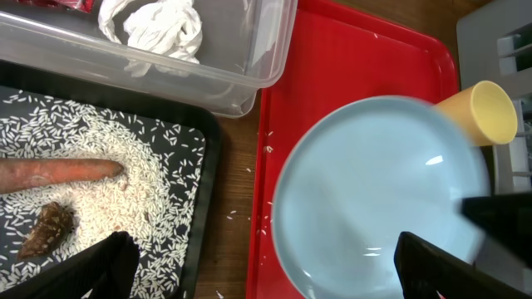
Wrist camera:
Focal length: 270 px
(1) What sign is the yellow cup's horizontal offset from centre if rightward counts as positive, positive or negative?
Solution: Positive.
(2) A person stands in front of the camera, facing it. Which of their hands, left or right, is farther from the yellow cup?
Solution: Right.
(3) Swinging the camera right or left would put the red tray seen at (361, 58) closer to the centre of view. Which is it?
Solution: Right.
